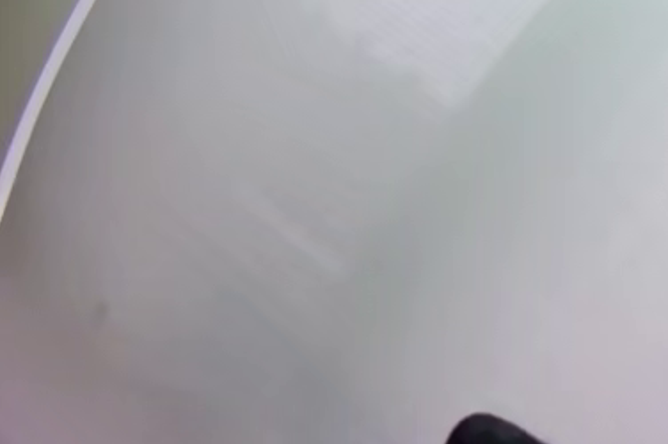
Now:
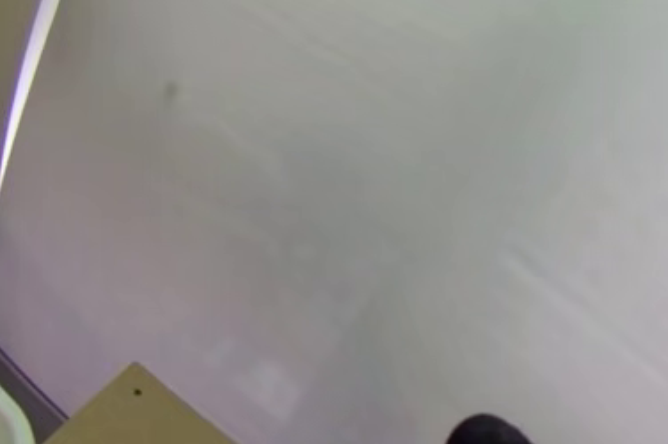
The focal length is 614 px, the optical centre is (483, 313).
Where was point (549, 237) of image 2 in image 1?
[396, 429]
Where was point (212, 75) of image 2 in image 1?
[136, 292]
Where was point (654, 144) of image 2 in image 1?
[470, 357]
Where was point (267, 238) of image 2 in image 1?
[183, 424]
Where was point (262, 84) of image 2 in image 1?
[175, 304]
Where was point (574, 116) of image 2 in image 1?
[409, 338]
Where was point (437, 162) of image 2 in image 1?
[309, 373]
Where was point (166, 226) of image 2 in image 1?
[101, 407]
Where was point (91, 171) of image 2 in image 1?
[38, 354]
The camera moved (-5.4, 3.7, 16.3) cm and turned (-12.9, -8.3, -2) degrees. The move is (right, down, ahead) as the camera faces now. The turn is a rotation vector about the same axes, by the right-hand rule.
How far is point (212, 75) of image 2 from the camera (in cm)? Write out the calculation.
Match in image 1: (136, 292)
Lens distortion: too large to triangulate
Depth by eye ≈ 49.9 cm
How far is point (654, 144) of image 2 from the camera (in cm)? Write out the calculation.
Match in image 1: (470, 357)
Lens distortion: too large to triangulate
Depth by eye ≈ 44.8 cm
